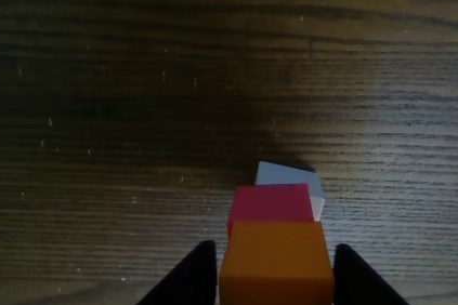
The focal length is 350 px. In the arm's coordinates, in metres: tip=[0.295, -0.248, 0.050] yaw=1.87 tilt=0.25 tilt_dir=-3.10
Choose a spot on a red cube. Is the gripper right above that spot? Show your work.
Red cube: at (271, 204)
Where the gripper would land: (270, 264)
Offset right in the image ≈ 0.000 m
Offset up in the image ≈ 0.010 m
Image right, in the arm's axes = (cos(yaw), sin(yaw)) = (cos(1.87), sin(1.87)) = (-0.295, 0.956)
Image up, in the arm's axes = (-sin(yaw), cos(yaw)) = (-0.956, -0.295)
Move = offset right × image right + offset up × image up = 0.000 × (-0.295, 0.956) + 0.010 × (-0.956, -0.295) = (-0.010, -0.003) m
Target = tip + move = (0.295, -0.248) + (-0.010, -0.003) = (0.285, -0.251) m
Length of the move = √((-0.010)² + (-0.003)²) = 0.010 m
Lined up (within 0.02 m)? 0.010 < 0.02, so yes
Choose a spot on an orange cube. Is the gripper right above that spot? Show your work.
Orange cube: at (276, 272)
Where the gripper would land: (270, 264)
Offset right in the image ≈ 0.002 m
Offset up in the image ≈ 0.009 m, ignoring height (the point only appears below the landing spot because of the viewpoint)
Image right, in the arm's axes = (cos(yaw), sin(yaw)) = (cos(1.87), sin(1.87)) = (-0.295, 0.956)
Image up, in the arm's axes = (-sin(yaw), cos(yaw)) = (-0.956, -0.295)
Move = offset right × image right + offset up × image up = 0.002 × (-0.295, 0.956) + 0.009 × (-0.956, -0.295) = (-0.009, -0.001) m
Target = tip + move = (0.295, -0.248) + (-0.009, -0.001) = (0.286, -0.249) m
Length of the move = √((-0.009)² + (-0.001)²) = 0.009 m
Lined up (within 0.02 m)? 0.009 < 0.02, so yes
